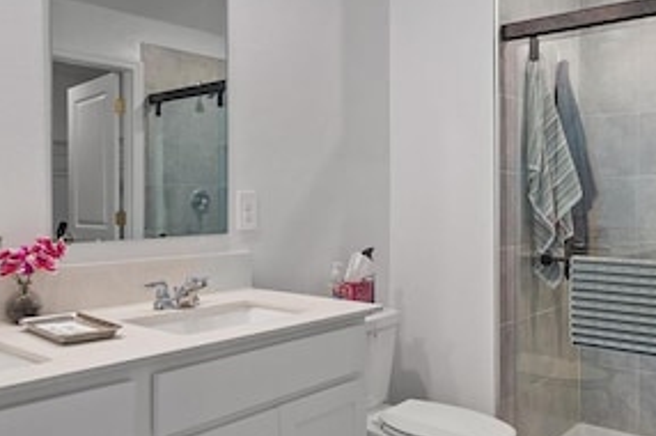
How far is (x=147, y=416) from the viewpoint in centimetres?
132

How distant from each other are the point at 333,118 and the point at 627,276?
131cm

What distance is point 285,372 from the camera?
63.4 inches

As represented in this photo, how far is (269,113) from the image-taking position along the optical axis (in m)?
2.30

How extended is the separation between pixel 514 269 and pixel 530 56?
89 cm

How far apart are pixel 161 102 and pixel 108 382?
3.23 ft

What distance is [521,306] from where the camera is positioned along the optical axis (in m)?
2.77

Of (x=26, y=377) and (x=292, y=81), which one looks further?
(x=292, y=81)

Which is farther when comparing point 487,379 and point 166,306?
point 487,379

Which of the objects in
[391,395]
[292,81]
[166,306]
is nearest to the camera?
[166,306]

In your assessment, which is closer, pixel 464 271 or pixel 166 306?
pixel 166 306

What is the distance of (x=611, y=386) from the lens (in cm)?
283

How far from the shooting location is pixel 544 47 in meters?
2.71

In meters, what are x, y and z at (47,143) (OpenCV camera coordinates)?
(-0.74, -0.20, 1.68)

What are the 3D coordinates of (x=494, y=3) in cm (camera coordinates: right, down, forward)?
(66, -86, 261)

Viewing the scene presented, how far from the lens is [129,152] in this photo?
6.18 feet

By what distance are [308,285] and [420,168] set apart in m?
0.75

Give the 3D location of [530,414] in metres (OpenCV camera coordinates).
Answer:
(0.85, 0.82, 2.80)

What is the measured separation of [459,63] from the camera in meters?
2.69

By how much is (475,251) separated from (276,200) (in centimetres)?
87

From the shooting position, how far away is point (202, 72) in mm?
2079

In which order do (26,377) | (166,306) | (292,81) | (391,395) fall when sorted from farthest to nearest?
1. (391,395)
2. (292,81)
3. (166,306)
4. (26,377)

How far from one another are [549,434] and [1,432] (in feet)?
7.83
